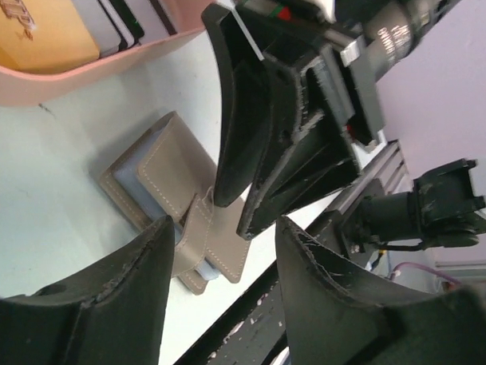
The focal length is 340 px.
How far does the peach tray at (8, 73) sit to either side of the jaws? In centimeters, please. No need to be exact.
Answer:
left by 8 cm
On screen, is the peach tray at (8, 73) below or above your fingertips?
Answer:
above
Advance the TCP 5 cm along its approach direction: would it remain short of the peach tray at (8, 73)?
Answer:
no
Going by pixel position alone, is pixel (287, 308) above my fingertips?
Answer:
no
